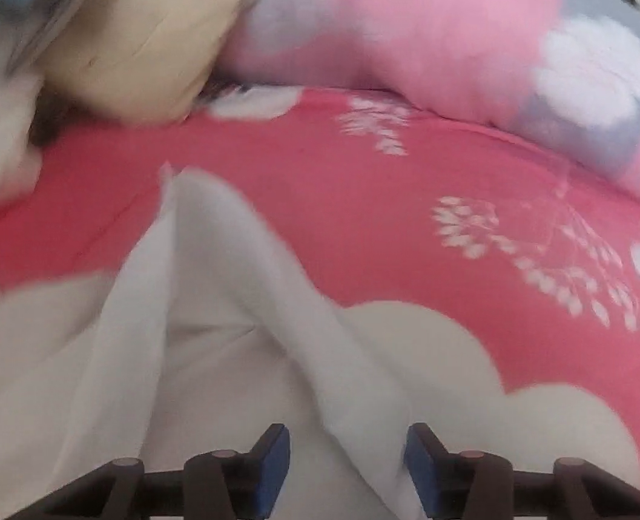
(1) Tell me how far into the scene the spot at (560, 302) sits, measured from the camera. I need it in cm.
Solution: 27.7 centimetres.
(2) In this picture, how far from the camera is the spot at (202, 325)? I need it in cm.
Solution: 20.0 centimetres.
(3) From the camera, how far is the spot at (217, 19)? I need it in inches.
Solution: 15.1 inches.
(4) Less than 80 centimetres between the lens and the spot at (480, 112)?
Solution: Yes.
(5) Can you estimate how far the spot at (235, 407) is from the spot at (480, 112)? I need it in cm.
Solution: 38.3 centimetres.
